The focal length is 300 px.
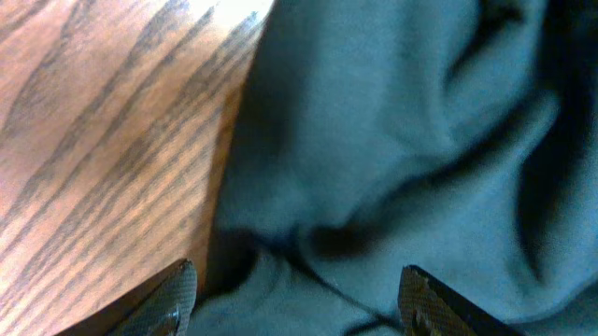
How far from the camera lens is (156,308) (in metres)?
0.07

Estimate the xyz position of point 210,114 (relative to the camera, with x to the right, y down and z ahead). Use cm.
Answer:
(-3.4, -2.1, 11.5)

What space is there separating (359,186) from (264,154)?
0.04 meters

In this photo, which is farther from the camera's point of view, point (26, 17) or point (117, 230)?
point (117, 230)

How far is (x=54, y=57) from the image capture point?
0.325 feet

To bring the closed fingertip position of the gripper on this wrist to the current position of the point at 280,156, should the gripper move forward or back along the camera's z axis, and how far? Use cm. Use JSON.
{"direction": "forward", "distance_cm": 2.8}

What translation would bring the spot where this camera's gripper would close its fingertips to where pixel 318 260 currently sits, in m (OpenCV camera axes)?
(0.010, 0.010, 0.049)

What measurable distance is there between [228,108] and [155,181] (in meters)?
0.04

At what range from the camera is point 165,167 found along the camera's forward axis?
12.0cm

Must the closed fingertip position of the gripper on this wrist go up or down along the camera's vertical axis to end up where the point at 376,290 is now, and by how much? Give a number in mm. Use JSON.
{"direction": "down", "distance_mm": 28}

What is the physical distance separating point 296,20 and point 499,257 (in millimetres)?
158

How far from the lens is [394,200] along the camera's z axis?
0.464 feet

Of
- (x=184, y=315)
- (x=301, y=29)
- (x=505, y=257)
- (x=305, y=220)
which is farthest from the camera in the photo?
(x=505, y=257)

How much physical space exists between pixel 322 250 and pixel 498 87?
0.11m

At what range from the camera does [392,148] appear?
134 mm

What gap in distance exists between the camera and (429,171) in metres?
0.14

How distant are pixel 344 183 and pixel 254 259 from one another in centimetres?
5.3

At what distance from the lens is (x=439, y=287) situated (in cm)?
7.5

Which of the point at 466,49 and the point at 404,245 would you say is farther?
the point at 404,245

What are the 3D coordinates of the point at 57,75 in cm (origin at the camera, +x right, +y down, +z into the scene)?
(-8.2, -3.2, 10.1)

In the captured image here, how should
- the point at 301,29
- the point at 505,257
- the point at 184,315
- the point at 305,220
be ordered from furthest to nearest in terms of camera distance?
the point at 505,257, the point at 305,220, the point at 301,29, the point at 184,315

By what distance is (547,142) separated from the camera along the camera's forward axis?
0.14 meters

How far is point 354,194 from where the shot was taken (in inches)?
5.42

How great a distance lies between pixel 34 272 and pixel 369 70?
161 millimetres

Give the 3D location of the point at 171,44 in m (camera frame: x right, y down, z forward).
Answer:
(-0.044, -0.043, 0.104)

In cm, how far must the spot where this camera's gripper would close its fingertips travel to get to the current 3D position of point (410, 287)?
3.4

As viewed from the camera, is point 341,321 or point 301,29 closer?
point 301,29
